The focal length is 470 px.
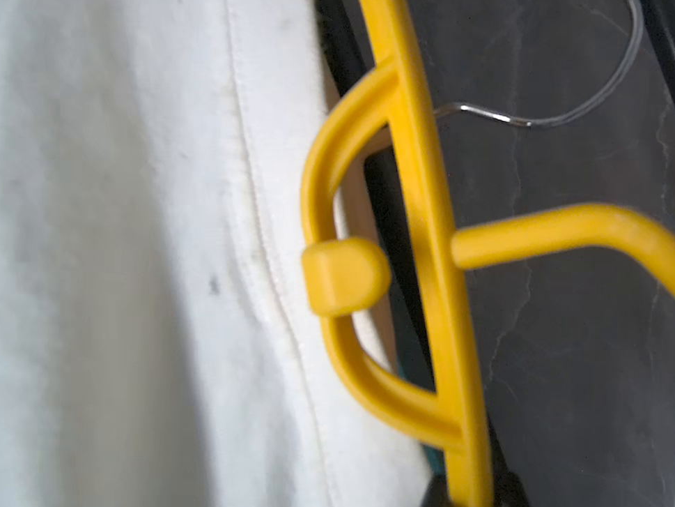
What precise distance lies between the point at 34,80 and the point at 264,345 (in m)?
0.058

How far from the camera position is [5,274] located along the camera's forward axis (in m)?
0.095

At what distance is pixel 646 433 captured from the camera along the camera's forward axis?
0.214 metres

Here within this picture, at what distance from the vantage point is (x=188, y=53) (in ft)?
0.304

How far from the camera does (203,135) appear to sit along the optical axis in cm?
9.3

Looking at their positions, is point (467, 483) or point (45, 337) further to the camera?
point (45, 337)

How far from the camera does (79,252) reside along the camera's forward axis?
0.097 meters

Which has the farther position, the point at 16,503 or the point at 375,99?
the point at 16,503

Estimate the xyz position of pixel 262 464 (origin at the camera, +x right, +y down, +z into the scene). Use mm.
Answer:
(-13, 38, 99)

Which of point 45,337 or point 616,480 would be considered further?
point 616,480

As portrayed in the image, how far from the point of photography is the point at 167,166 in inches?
3.79

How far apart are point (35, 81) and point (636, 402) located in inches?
10.09

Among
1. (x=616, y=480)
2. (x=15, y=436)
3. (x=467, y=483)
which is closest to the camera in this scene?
(x=467, y=483)

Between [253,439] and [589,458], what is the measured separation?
19.7 cm

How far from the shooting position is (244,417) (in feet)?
0.323

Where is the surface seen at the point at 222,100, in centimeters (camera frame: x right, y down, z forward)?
(-1.9, -2.6, 9.1)

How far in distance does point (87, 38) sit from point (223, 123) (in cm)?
2.8

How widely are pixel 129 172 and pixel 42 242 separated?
0.056ft

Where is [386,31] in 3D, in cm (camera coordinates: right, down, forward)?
(0.8, -3.0, 6.8)

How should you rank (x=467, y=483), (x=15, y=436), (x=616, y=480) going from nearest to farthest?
(x=467, y=483), (x=15, y=436), (x=616, y=480)

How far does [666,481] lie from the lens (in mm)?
211

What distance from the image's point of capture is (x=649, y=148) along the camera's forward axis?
216mm

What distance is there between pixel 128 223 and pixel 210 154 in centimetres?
1.9
